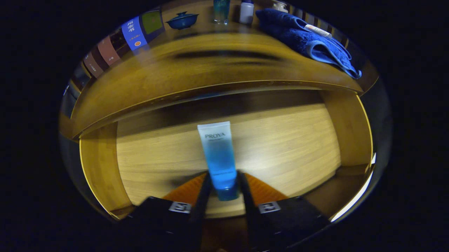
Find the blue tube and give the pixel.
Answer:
(219,155)

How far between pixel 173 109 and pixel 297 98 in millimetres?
234

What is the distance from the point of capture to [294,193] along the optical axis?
14.6cm

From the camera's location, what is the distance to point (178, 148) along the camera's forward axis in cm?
16.5

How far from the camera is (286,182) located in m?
0.152

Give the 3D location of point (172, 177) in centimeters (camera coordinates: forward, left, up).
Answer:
(15.4, 8.8, -8.7)

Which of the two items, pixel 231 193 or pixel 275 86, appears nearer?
pixel 275 86

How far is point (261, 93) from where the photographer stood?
190 mm

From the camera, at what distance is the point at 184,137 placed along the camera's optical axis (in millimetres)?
169

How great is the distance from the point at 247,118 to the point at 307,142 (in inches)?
4.76

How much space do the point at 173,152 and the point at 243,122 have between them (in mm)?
122

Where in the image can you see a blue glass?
(221, 10)

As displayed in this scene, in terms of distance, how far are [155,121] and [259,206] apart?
207 millimetres

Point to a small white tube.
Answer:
(317, 31)

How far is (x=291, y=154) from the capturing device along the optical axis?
6.40 inches

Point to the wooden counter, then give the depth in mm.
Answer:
(210, 66), 70 mm

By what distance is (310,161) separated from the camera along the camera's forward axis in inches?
6.26

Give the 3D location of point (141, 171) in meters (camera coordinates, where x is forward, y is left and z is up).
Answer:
(0.153, 0.157, -0.085)

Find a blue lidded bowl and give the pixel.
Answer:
(182,20)

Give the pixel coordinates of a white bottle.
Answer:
(246, 11)

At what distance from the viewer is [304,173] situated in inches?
6.07

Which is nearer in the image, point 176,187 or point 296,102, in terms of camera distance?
point 176,187

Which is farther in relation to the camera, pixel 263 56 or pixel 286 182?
pixel 286 182
